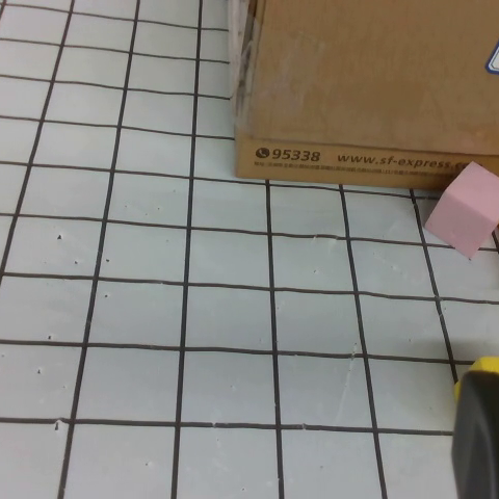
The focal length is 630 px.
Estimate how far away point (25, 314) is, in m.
0.324
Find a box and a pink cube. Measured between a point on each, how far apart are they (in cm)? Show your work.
Box: at (374, 93), depth ≈ 34.0 cm
Pink cube: at (471, 207), depth ≈ 36.6 cm
Gap in the image plane ≈ 8.5 cm
Depth gap = 36.6 - 34.0 = 2.6 cm
Total distance = sqrt(gap in the image plane^2 + depth gap^2) = sqrt(8.5^2 + 2.6^2) = 8.9 cm
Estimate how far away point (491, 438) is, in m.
0.089
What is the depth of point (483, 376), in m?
0.107
